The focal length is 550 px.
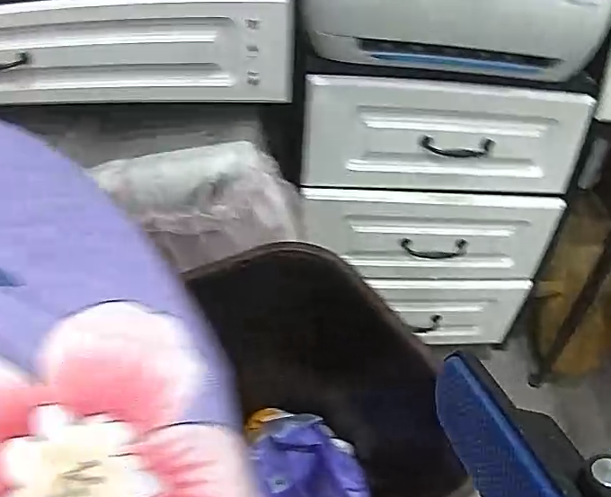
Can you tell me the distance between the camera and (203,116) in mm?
770

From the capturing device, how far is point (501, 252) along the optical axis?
0.875 metres

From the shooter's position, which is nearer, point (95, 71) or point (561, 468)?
point (561, 468)

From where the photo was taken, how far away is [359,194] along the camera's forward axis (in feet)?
2.590

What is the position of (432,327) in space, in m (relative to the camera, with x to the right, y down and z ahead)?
(0.234, 0.145, 0.985)

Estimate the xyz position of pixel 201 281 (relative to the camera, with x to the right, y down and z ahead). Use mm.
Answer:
(-93, 31, 495)

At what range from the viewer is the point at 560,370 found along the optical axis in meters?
1.013

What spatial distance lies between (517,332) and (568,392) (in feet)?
0.594

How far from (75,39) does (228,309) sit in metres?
0.391

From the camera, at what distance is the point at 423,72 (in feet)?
2.221

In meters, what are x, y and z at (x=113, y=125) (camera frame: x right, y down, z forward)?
(-0.304, -0.196, 0.828)

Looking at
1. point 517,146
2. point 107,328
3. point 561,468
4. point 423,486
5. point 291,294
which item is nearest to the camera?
point 561,468

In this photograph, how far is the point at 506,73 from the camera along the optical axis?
2.177 feet

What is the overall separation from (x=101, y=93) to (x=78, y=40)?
80 mm

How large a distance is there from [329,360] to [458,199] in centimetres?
35.9

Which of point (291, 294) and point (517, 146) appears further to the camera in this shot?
point (517, 146)

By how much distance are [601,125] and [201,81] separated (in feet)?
1.960

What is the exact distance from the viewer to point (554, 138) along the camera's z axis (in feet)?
2.438

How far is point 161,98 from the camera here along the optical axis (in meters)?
0.676

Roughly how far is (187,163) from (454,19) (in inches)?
15.62

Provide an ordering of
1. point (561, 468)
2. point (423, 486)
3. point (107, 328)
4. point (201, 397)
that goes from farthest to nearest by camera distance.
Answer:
point (423, 486) → point (107, 328) → point (201, 397) → point (561, 468)

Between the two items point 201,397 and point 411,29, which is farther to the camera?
point 411,29

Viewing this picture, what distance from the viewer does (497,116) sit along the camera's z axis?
717mm
